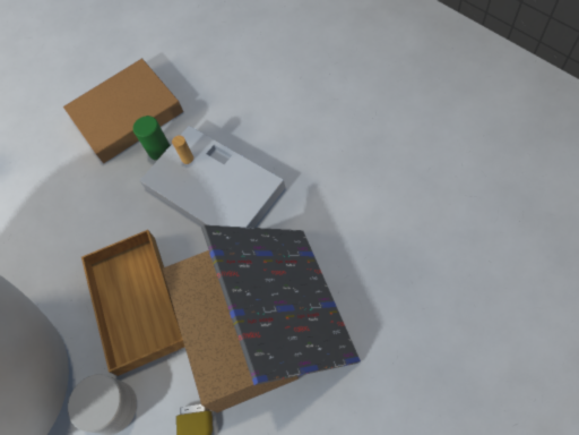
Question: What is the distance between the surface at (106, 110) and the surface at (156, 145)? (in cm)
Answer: 9.0

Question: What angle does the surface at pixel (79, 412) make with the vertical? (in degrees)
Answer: 90

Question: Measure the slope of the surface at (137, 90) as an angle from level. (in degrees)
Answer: 0

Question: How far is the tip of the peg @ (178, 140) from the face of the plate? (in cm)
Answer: 3.5

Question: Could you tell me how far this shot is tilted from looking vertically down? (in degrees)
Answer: 27

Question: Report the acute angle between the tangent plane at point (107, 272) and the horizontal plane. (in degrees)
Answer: 0

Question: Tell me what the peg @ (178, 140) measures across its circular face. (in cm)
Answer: 1.4

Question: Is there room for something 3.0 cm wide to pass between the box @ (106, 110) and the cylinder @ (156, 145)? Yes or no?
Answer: no

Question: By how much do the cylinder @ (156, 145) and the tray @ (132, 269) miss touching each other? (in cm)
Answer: 9.6

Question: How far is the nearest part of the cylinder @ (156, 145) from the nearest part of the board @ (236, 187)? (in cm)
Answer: 0.5

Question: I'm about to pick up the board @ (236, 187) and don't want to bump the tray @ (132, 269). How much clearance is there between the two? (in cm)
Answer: 3.9

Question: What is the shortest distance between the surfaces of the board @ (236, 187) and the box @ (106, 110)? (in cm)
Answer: 3.4

